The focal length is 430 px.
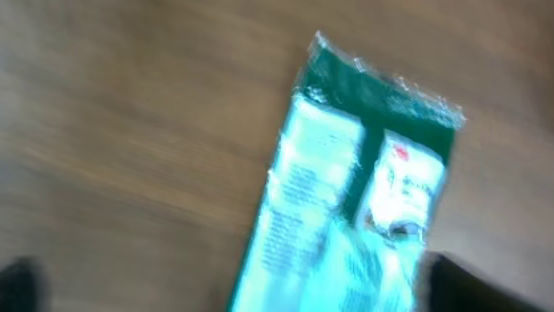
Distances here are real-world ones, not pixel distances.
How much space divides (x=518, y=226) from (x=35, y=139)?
0.377 metres

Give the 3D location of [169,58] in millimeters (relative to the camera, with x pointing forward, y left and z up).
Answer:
(280, 72, 66)

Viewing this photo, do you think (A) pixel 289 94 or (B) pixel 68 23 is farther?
(A) pixel 289 94

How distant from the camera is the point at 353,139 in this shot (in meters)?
0.313

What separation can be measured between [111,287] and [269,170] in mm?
127

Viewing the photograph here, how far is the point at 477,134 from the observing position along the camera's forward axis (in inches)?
14.61

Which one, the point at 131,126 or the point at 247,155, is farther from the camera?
the point at 247,155

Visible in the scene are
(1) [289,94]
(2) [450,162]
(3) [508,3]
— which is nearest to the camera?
(1) [289,94]

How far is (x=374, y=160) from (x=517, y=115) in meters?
0.157

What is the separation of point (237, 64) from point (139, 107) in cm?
7.4

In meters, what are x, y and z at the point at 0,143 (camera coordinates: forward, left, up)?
(0.242, 0.165, 0.007)

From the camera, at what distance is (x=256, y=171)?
30.0cm

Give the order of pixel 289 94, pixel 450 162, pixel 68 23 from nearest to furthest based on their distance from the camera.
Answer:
pixel 68 23 → pixel 289 94 → pixel 450 162

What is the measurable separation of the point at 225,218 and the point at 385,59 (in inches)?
6.84

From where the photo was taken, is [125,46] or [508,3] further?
[508,3]

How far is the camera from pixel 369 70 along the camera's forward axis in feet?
1.095

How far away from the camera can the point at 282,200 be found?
0.958 ft

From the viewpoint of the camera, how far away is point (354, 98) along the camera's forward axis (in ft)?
1.045

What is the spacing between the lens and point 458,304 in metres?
0.082

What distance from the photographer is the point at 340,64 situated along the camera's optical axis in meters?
0.319

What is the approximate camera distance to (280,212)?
0.291 m

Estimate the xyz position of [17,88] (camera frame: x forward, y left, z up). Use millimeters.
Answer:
(246, 158, 41)

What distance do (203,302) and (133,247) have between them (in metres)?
0.058
